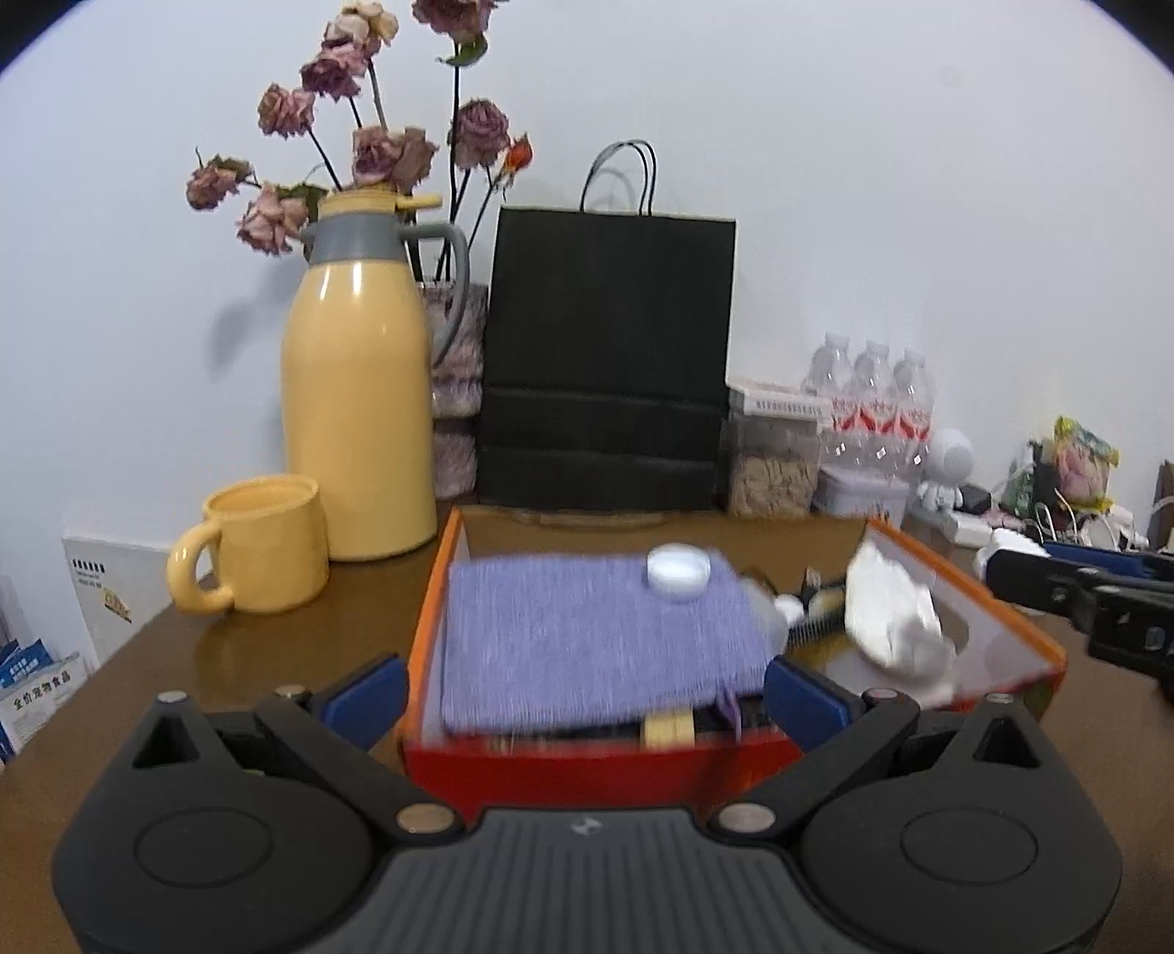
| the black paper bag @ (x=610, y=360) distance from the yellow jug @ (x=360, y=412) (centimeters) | 26.2 |
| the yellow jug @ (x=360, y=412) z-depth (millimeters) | 402 |
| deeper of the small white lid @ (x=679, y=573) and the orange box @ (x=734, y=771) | small white lid |
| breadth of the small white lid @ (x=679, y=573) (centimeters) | 3.1 |
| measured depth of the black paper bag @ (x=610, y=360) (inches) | 21.5 |
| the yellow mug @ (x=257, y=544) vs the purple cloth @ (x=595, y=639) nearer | purple cloth |
